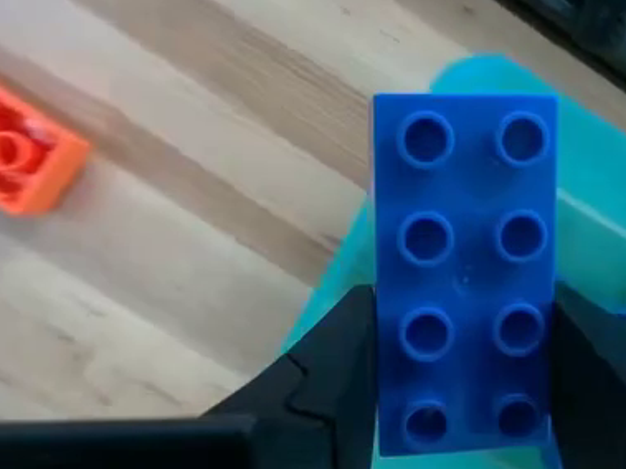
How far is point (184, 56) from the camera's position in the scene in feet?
0.73

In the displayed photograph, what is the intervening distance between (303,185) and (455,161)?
0.456 ft

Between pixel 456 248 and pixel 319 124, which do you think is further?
pixel 319 124

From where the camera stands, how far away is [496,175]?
0.09m

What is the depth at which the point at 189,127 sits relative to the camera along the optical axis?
0.22 meters

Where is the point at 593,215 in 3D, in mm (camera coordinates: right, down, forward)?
(122, -8, 217)

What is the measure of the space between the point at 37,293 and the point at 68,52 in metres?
0.09

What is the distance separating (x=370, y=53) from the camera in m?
0.22

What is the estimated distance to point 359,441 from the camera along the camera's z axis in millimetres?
83

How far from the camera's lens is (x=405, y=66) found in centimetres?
22.1

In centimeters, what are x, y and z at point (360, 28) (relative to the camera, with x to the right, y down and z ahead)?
(2.0, -8.6, 22.2)

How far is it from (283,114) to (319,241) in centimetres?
5.4

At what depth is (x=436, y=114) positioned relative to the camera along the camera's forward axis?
3.33 inches

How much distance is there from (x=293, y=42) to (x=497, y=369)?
17.3 centimetres

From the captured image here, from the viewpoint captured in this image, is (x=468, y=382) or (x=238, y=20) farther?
(x=238, y=20)

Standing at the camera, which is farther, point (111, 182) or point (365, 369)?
point (111, 182)

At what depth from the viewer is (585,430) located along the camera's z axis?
2.73 inches

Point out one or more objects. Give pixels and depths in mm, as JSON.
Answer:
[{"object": "blue block", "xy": [463, 268], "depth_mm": 88}]
